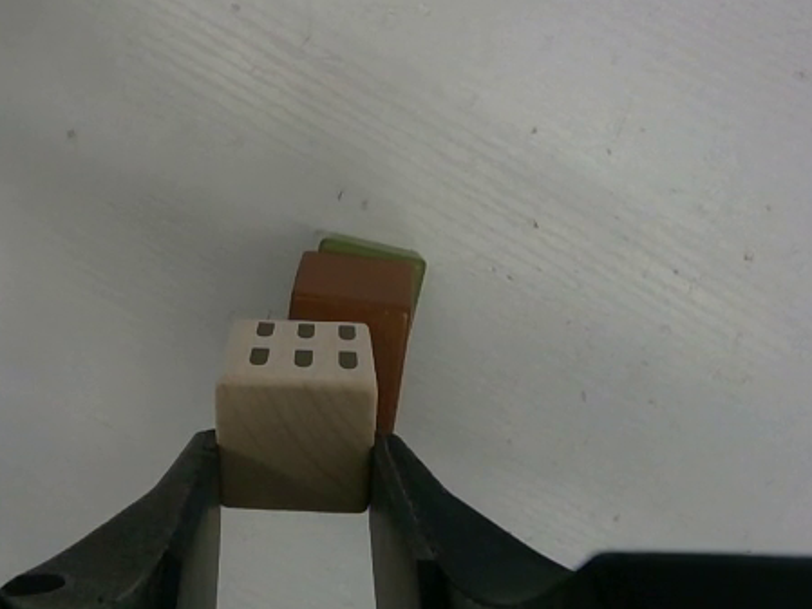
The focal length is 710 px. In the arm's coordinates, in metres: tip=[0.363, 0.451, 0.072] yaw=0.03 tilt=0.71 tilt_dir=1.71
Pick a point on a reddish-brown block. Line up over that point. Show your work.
Reddish-brown block: pixel (369, 291)
Spot straight below the gripper: (302, 432)
Error right in the image ≈ 0.014 m
Error up in the image ≈ 0.026 m
Image right, in the arm's axes = (cos(yaw), sin(yaw)) = (cos(0.03), sin(0.03)) = (1.000, 0.030)
Image up, in the arm's axes = (-sin(yaw), cos(yaw)) = (-0.030, 1.000)
Move = error right × image right + error up × image up = 0.014 × (1.000, 0.030) + 0.026 × (-0.030, 1.000) = (0.013, 0.026) m
New position = tip + move = (0.363, 0.451) + (0.013, 0.026) = (0.376, 0.477) m
Distance to move = √(0.013² + 0.026²) = 0.029 m
Already lined up (within 0.02 m)? 0.029 ≥ 0.02, so no
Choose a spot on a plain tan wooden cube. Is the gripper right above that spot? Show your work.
Plain tan wooden cube: pixel (297, 398)
Spot straight below the gripper: (302, 432)
Error right in the image ≈ 0.001 m
Error up in the image ≈ 0.011 m
Image right, in the arm's axes = (cos(yaw), sin(yaw)) = (cos(0.03), sin(0.03)) = (1.000, 0.030)
Image up, in the arm's axes = (-sin(yaw), cos(yaw)) = (-0.030, 1.000)
Move = error right × image right + error up × image up = 0.001 × (1.000, 0.030) + 0.011 × (-0.030, 1.000) = (0.001, 0.011) m
New position = tip + move = (0.363, 0.451) + (0.001, 0.011) = (0.364, 0.462) m
Distance to move = √(0.001² + 0.011²) = 0.011 m
Lined up (within 0.02 m)? 0.011 < 0.02, so yes
